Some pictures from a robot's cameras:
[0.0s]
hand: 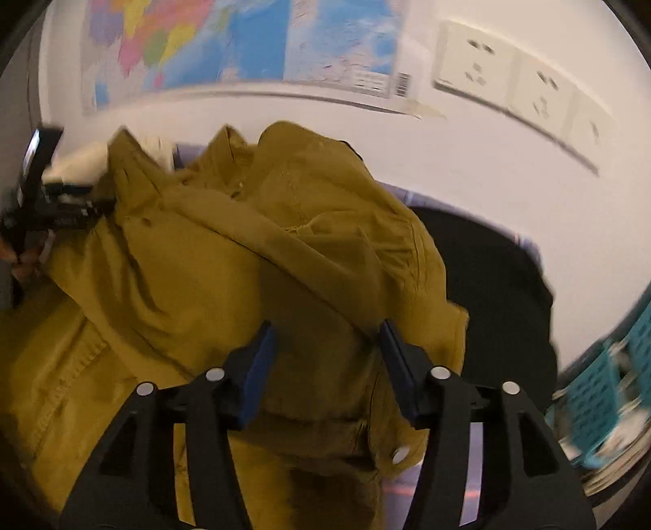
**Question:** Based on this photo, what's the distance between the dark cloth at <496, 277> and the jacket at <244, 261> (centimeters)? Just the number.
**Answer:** 24.5

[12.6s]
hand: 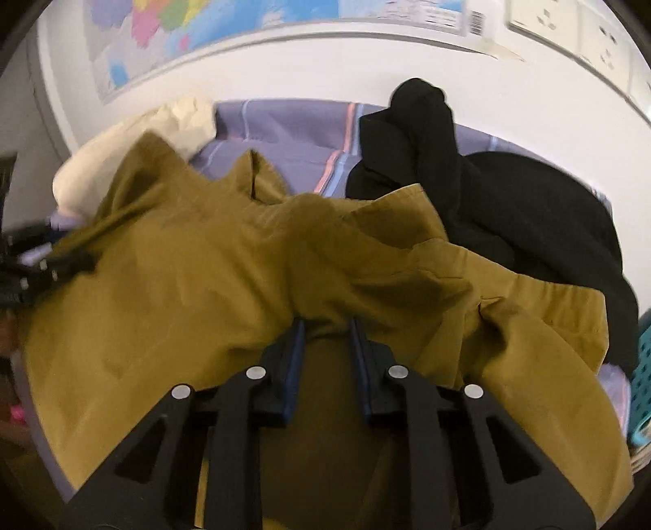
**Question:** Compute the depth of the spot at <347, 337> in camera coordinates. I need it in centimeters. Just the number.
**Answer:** 10.7

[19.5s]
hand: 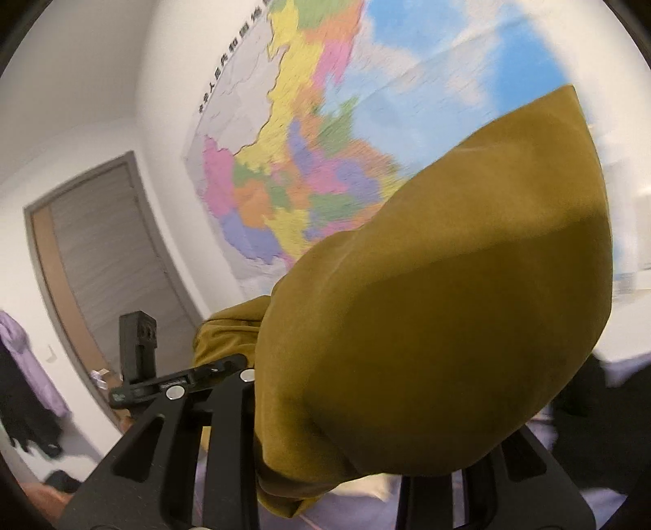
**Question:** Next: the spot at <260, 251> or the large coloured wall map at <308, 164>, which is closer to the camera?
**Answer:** large coloured wall map at <308, 164>

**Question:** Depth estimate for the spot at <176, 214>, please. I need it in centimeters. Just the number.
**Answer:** 96.1

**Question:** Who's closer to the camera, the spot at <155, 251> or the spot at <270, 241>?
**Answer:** spot at <270, 241>

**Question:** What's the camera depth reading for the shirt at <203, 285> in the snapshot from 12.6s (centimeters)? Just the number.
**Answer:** 10.4

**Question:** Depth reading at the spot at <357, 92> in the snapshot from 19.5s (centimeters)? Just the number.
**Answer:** 24.5

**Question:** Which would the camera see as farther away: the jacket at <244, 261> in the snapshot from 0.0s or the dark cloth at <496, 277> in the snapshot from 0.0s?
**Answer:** dark cloth

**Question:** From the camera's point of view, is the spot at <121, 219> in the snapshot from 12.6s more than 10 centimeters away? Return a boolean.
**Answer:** True

